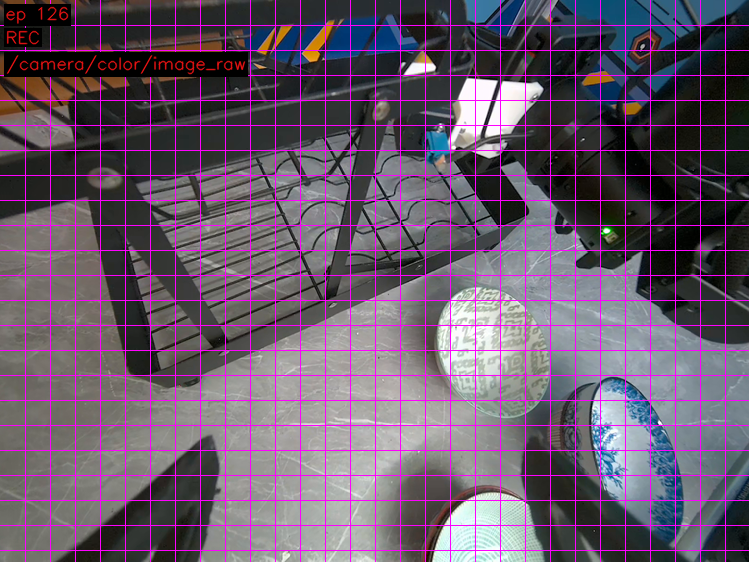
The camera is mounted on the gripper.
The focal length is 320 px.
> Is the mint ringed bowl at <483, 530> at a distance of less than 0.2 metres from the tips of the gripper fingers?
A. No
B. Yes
A
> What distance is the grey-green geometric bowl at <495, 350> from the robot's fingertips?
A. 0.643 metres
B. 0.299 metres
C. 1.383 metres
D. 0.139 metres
B
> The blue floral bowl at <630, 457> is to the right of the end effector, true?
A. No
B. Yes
B
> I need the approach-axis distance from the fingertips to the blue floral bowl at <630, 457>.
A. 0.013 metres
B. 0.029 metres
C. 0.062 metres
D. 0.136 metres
D
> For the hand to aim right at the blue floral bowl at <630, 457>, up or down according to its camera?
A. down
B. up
A
